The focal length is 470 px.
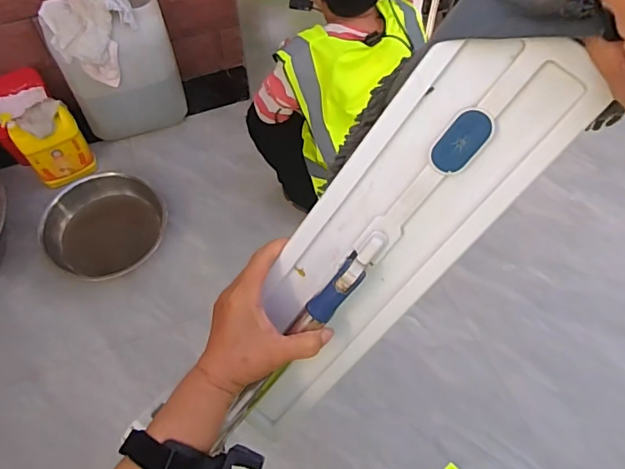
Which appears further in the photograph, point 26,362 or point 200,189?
point 200,189

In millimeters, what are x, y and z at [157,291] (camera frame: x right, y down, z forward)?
(-478, 176, 1441)

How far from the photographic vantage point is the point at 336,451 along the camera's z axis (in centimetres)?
124.0

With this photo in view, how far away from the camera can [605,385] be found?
1399 mm

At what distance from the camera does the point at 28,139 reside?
144.5 centimetres

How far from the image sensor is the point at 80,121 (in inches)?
66.02

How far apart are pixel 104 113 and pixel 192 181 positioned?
382 mm

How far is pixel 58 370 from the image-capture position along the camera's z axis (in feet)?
4.673

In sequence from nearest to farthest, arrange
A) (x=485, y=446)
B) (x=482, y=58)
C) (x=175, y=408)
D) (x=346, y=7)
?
1. (x=482, y=58)
2. (x=175, y=408)
3. (x=346, y=7)
4. (x=485, y=446)

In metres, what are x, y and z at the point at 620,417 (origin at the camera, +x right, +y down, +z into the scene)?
(0.856, 0.510, 1.363)

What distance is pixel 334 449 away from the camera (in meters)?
1.243

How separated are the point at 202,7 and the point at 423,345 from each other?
4.618ft

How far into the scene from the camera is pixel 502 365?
1.346m

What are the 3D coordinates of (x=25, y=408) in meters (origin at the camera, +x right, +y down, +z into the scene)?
(-0.843, 0.511, 1.362)

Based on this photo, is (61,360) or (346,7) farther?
(61,360)

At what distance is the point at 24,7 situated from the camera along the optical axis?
142.3cm

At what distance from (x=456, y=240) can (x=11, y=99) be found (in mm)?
1775

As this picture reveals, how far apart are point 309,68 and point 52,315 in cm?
109.2

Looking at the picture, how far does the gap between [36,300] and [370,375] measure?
106.1 centimetres

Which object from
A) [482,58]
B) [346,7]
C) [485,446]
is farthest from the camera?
[485,446]

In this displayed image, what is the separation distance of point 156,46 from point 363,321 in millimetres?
1423

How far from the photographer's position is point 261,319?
40.1cm

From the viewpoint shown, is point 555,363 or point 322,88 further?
point 555,363
